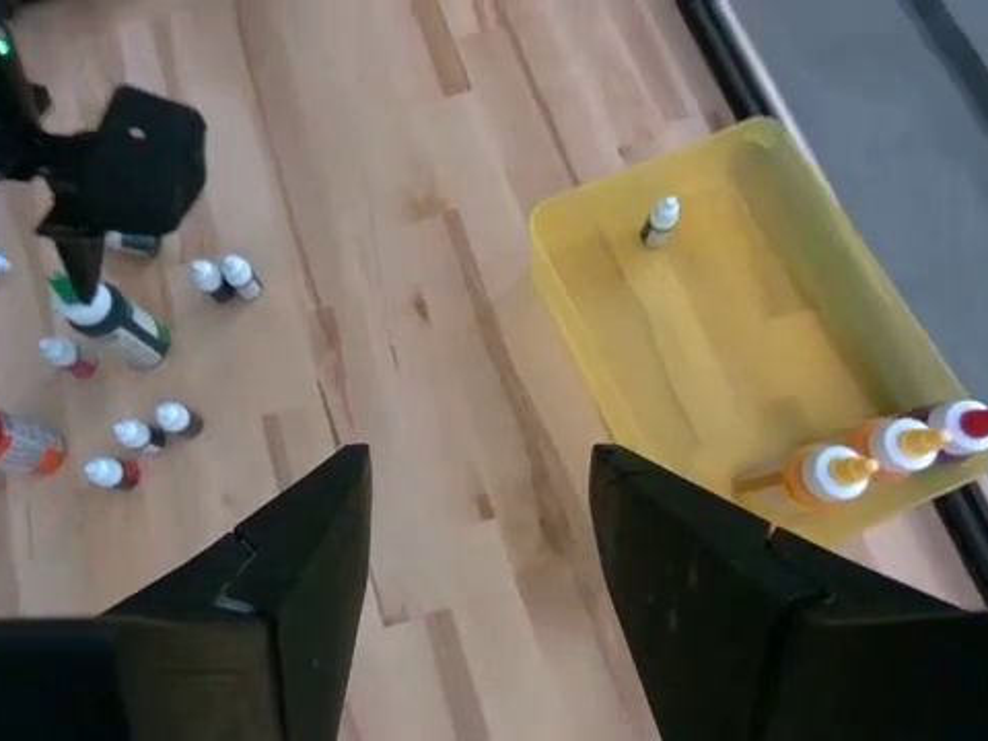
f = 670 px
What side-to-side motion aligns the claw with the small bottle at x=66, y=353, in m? 0.253 metres left
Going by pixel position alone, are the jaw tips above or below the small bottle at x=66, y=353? below
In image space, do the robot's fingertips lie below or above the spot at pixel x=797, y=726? above
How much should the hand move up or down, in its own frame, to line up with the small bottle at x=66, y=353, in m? 0.093 metres down
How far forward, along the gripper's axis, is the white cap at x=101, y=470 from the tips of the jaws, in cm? 26.6 centimetres
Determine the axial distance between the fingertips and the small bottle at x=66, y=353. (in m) 0.321 metres
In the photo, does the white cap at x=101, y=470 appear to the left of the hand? yes
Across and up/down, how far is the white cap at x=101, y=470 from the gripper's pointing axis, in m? 0.213 metres left, 0.149 metres down
